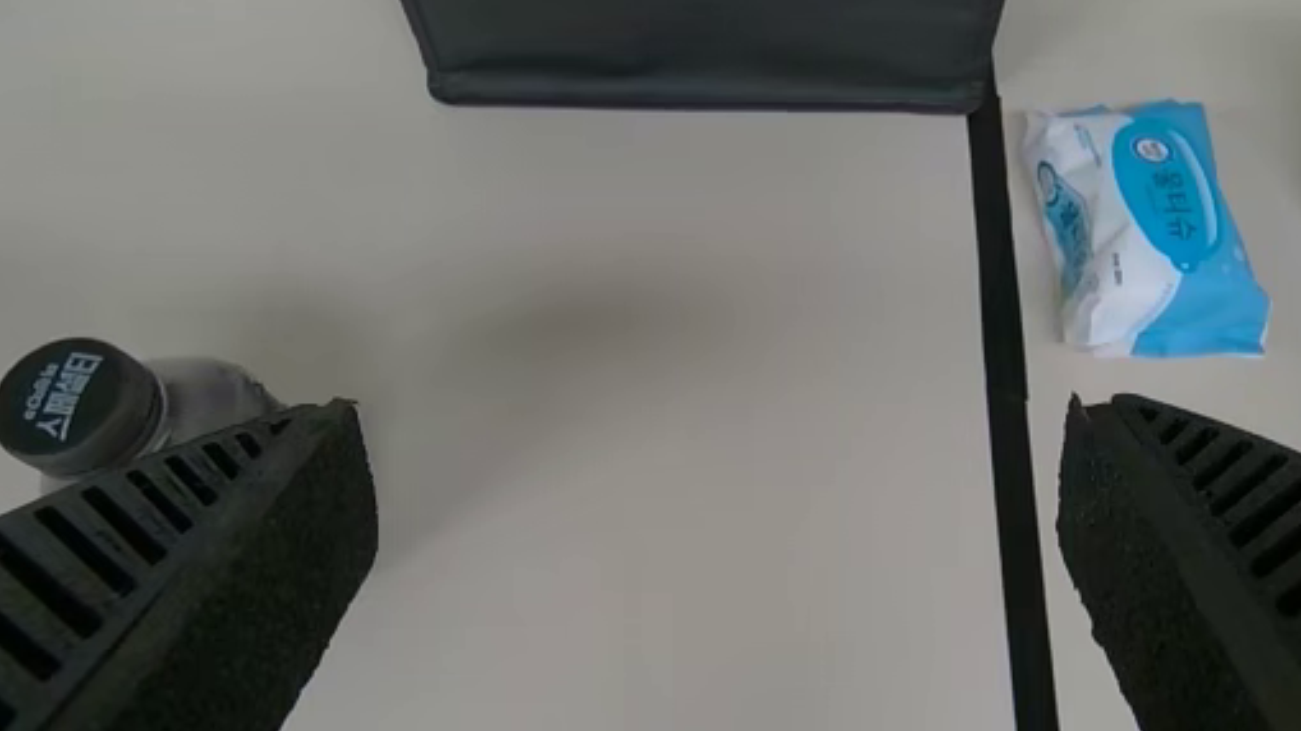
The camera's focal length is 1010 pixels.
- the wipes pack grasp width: 8.0 cm.
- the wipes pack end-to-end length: 11.7 cm.
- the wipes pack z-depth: 43.9 cm.
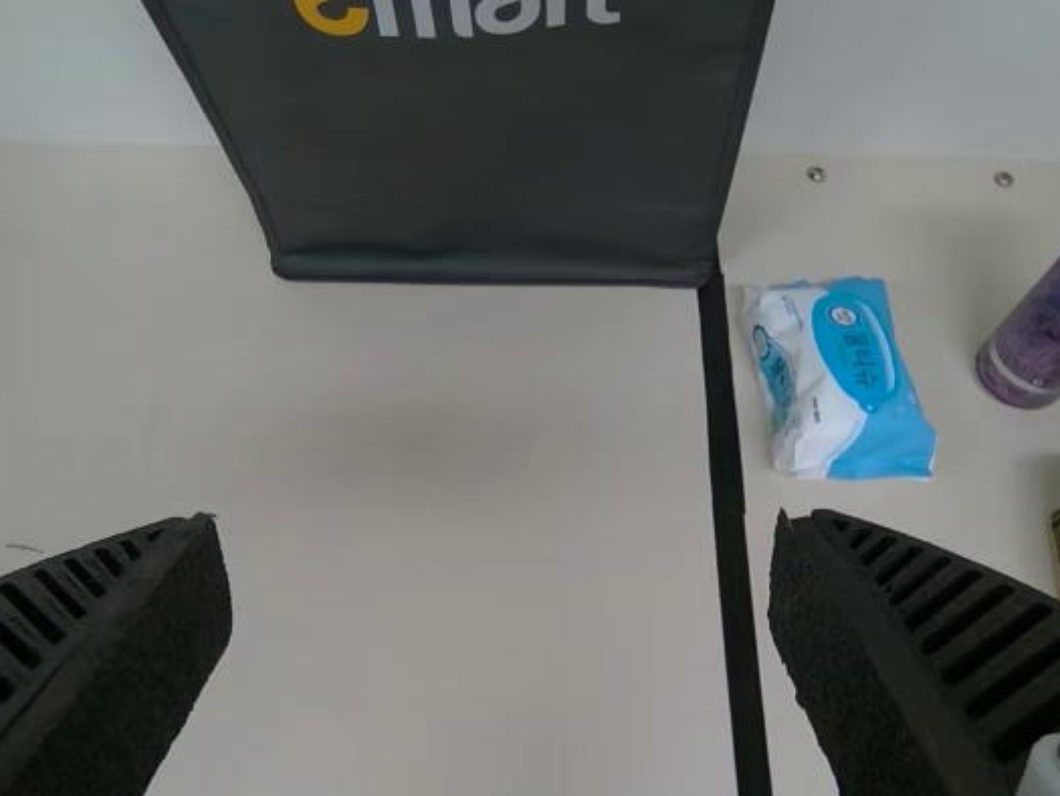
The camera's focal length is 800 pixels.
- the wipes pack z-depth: 43.9 cm.
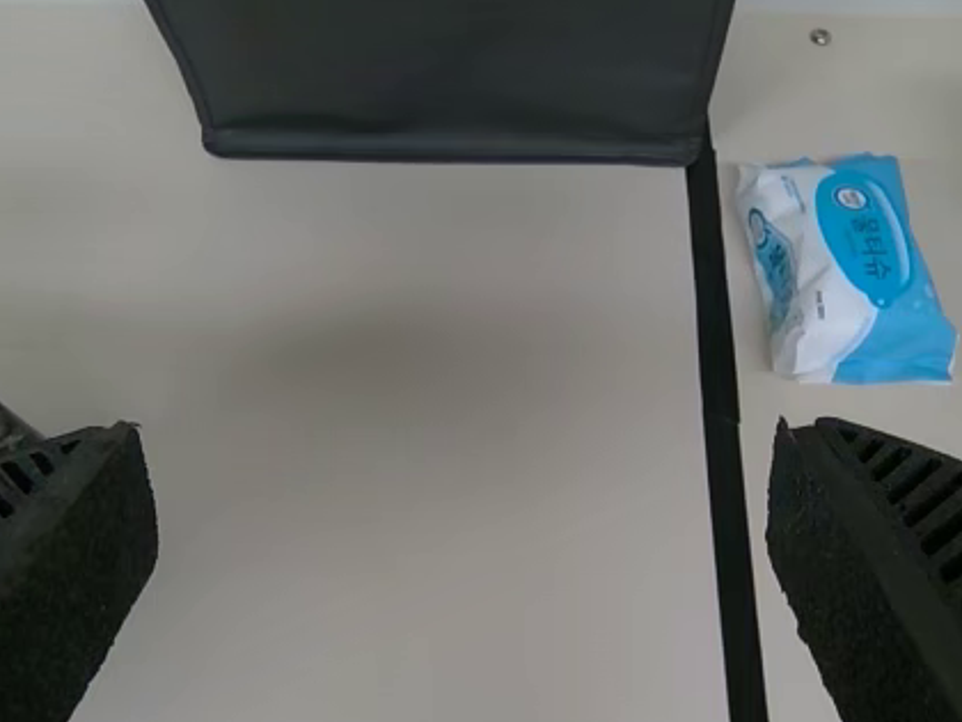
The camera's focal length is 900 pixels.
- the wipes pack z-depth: 44.0 cm.
